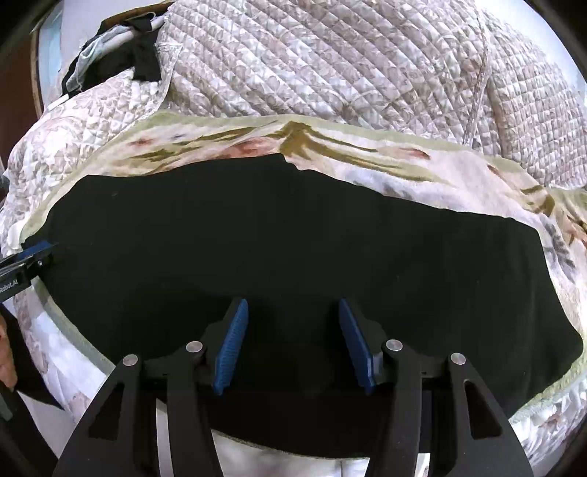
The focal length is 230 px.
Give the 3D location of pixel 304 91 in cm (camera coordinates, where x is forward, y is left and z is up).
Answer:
(39.4, -2.7, 32.5)

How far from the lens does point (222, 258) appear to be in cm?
14.2

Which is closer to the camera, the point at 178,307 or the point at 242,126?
the point at 178,307

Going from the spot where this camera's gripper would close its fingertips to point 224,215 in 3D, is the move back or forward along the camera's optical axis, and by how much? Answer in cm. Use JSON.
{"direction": "forward", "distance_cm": 4.0}

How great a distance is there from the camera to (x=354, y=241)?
0.487 ft

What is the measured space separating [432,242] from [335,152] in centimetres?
19.2

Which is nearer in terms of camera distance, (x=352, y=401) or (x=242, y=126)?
(x=352, y=401)

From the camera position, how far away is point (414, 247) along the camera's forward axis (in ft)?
0.47

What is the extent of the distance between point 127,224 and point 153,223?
3.6 centimetres

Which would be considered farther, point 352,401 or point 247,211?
point 247,211

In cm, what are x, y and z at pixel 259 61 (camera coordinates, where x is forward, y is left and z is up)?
(37.2, 7.2, 40.7)

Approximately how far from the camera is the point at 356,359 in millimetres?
81

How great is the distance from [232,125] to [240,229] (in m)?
0.32

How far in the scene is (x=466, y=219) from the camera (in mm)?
160

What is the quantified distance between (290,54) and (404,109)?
10.63 inches

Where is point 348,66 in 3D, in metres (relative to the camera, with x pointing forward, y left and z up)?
(0.343, -0.116, 0.367)

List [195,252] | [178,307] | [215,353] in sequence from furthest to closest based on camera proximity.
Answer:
[195,252], [178,307], [215,353]

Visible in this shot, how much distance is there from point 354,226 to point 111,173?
0.35 meters

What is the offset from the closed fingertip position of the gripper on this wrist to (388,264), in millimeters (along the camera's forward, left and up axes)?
(6, -61, 25)

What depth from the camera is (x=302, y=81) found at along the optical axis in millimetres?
384

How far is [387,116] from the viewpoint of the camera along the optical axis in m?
0.39

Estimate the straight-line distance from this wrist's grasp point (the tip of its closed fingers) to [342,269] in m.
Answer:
0.04

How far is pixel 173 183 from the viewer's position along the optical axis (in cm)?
20.6

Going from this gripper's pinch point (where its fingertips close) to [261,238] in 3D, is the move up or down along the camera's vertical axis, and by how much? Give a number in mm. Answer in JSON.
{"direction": "up", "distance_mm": 41}

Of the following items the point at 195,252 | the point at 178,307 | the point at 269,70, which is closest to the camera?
the point at 178,307

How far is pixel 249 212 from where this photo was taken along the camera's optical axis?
169 millimetres

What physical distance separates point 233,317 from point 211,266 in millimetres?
53
